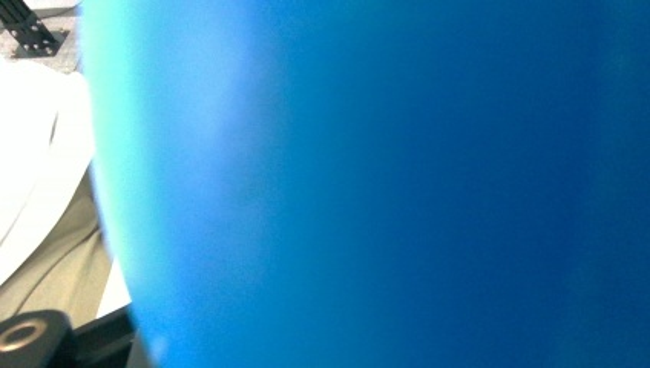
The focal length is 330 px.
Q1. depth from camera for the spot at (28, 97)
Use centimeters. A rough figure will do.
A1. ~32 cm

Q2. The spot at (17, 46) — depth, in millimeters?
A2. ~1345 mm

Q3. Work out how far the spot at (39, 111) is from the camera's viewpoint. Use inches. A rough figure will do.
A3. ~13 in

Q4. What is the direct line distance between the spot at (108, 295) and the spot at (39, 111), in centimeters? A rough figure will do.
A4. ~25 cm

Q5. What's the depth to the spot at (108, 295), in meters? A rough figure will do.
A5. ~0.17 m

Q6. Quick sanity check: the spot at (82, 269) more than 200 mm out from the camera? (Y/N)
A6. Y

